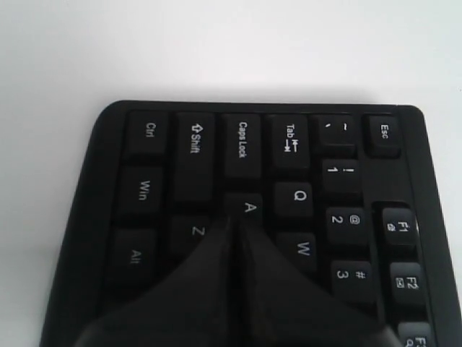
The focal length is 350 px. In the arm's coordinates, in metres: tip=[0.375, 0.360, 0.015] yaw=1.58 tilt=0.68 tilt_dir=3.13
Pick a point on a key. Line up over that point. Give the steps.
Key: at (250, 207)
Where the gripper would land: (231, 261)
Error right in the image ≈ 0.006 m
Error up in the image ≈ 0.019 m
Image right, in the arm's axes = (cos(yaw), sin(yaw)) = (cos(1.58), sin(1.58)) = (-0.009, 1.000)
Image up, in the arm's axes = (-sin(yaw), cos(yaw)) = (-1.000, -0.009)
Move = error right × image right + error up × image up = 0.006 × (-0.009, 1.000) + 0.019 × (-1.000, -0.009) = (-0.019, 0.006) m
Goal = tip + move = (0.375, 0.360) + (-0.019, 0.006) = (0.356, 0.366) m
Length of the move = √((-0.019)² + 0.006²) = 0.01992 m
Lined up before the move (within 0.02 m)? 0.01992 < 0.02, so yes
